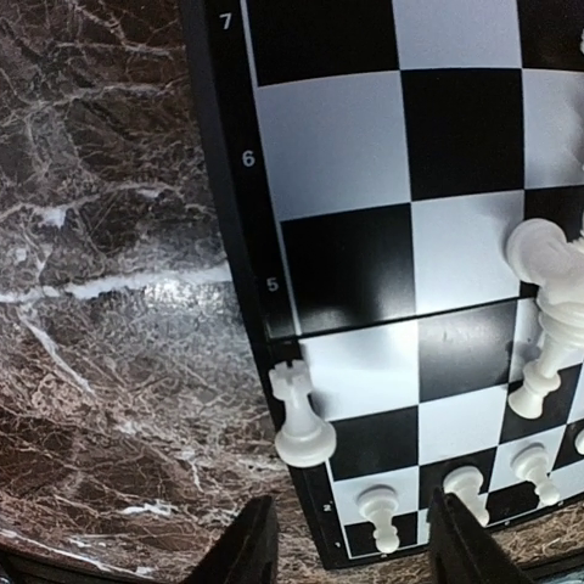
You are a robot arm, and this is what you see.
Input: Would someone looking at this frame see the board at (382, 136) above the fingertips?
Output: Yes.
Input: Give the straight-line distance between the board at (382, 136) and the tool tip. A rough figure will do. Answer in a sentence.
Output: Distance from the claw tips to the board at (382, 136) is estimated at 9 cm.
